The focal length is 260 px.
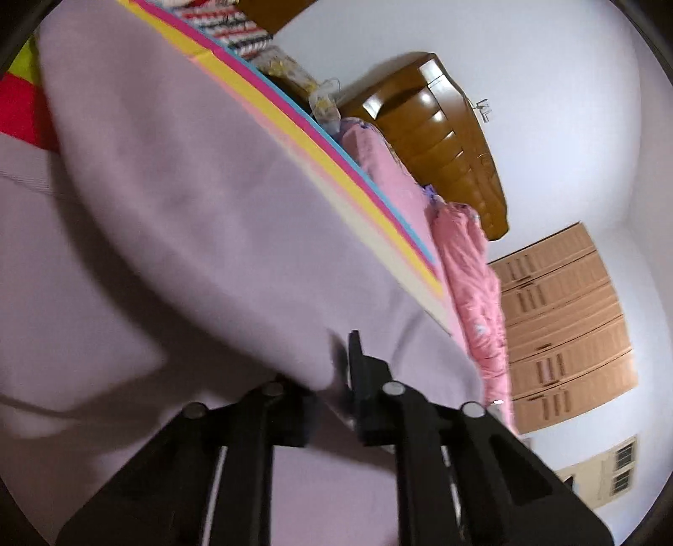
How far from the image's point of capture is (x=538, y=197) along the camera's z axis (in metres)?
1.799

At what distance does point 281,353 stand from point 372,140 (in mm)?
1161

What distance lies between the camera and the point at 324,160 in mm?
309

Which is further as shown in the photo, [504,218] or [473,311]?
[504,218]

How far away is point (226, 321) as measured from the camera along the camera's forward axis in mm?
87

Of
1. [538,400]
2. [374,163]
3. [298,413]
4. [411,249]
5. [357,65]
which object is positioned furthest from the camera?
[538,400]

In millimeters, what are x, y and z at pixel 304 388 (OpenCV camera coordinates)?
(-11, 40, 86)

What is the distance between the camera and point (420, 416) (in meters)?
0.064

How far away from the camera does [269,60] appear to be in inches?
31.12

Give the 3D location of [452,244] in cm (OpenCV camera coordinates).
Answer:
(56.7, -15.8, 116.6)

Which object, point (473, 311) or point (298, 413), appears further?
point (473, 311)

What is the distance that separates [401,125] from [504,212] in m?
1.341

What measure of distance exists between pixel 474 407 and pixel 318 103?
1.213 m

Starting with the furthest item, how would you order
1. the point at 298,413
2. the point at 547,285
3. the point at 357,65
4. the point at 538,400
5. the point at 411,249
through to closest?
the point at 547,285, the point at 538,400, the point at 357,65, the point at 411,249, the point at 298,413

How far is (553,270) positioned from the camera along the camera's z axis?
6.890ft

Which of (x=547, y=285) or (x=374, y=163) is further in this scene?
(x=547, y=285)

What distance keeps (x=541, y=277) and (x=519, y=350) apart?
82.9cm

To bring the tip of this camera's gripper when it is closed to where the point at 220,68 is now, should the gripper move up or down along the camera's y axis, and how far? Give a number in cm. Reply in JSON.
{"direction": "up", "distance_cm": 26.5}

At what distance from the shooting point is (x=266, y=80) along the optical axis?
0.272m

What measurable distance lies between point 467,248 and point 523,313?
1.799m

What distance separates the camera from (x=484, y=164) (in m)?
1.526

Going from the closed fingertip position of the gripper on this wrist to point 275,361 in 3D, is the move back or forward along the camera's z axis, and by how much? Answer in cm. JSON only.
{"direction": "back", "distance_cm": 4.0}

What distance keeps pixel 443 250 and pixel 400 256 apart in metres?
0.879

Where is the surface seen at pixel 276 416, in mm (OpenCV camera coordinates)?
(-18, 44, 71)

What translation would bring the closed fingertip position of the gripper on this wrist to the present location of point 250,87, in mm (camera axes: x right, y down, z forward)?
(-97, -254, 101)

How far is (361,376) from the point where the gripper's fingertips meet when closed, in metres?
0.043

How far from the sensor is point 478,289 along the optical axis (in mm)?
1110
